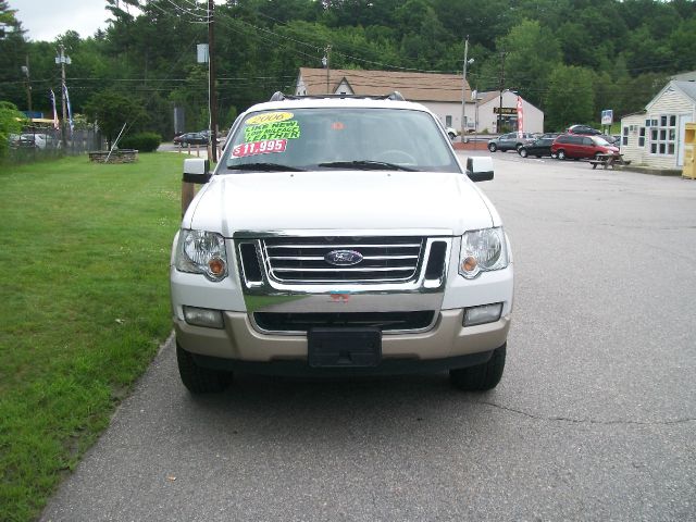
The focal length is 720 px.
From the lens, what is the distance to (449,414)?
4309mm

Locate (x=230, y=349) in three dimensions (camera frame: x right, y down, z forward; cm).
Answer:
(-64, 48, 386)

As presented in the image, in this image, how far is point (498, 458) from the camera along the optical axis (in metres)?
3.71

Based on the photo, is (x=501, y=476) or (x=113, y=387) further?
(x=113, y=387)

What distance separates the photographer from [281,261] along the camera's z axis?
150 inches

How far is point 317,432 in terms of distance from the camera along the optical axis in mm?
4043

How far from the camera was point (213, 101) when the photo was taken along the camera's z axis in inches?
1312

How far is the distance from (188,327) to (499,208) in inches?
524

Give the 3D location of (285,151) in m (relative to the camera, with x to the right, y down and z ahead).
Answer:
(-0.45, -0.79, 5.18)

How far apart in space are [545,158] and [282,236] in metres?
47.5

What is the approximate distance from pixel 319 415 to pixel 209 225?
1.31 metres

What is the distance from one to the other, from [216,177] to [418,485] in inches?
103

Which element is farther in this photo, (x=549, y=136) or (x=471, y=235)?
(x=549, y=136)

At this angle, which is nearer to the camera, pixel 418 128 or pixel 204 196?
pixel 204 196

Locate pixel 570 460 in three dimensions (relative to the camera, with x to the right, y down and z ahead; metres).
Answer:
(1.15, 1.03, 3.68)

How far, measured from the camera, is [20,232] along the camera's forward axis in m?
10.3

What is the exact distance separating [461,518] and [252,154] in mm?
3073

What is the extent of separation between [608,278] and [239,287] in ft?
19.2

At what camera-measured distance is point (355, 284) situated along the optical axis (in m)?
3.76

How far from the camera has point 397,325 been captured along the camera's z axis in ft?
12.6

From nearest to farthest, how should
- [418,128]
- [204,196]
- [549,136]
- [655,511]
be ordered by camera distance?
1. [655,511]
2. [204,196]
3. [418,128]
4. [549,136]

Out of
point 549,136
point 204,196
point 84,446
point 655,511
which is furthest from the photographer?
point 549,136

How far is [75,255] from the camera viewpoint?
8852mm
